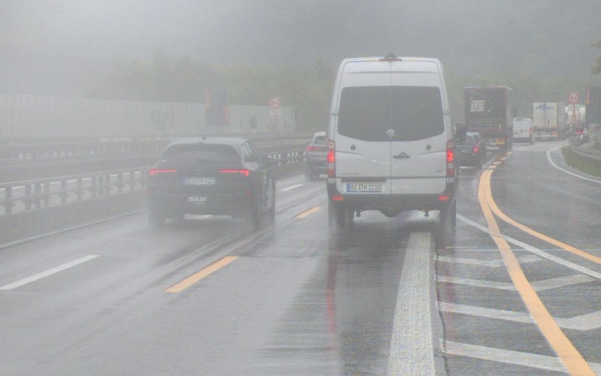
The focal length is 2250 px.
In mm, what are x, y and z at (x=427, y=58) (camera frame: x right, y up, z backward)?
(1888, 1906, -33371)

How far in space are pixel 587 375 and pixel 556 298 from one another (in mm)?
6335

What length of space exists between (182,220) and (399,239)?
366 centimetres

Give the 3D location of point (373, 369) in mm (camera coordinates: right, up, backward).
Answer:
(1069, -2662, -33245)

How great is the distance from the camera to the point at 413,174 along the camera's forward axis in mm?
33233

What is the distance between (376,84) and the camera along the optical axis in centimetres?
3335

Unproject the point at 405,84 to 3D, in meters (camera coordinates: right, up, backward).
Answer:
(1.55, 1.53, -33.34)

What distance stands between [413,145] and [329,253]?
2023 mm

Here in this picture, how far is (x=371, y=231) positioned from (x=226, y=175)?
2.64 m

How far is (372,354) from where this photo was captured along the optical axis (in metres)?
33.3

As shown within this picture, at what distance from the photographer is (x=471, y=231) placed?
33.0 meters

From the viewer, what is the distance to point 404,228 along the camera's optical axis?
3348 centimetres

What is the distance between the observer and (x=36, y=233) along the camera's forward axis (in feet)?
99.5

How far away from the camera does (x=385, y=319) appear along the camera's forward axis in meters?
33.3

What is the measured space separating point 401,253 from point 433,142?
1.71 metres

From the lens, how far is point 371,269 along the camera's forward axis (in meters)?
33.4

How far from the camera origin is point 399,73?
33310mm

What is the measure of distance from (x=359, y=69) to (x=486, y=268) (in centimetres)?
348
